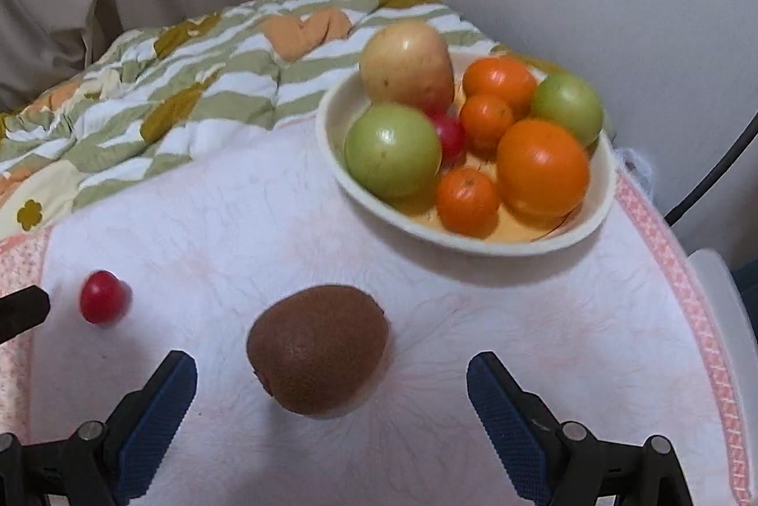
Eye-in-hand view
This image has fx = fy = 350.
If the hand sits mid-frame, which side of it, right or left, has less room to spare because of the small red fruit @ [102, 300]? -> Left
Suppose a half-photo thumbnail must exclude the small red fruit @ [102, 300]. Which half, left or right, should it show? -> Right
